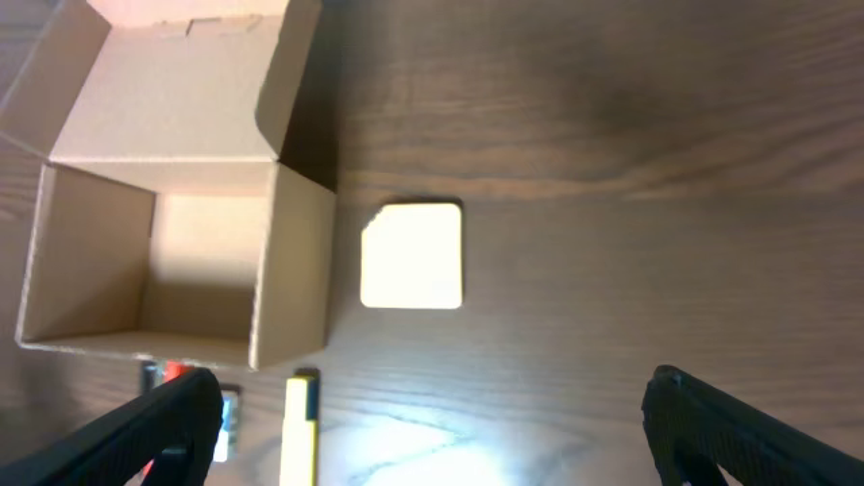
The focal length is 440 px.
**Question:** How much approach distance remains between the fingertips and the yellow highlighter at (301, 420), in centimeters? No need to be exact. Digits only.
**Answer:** 19

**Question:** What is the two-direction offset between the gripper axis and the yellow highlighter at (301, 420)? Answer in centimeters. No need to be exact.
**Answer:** 10 left; 21 down

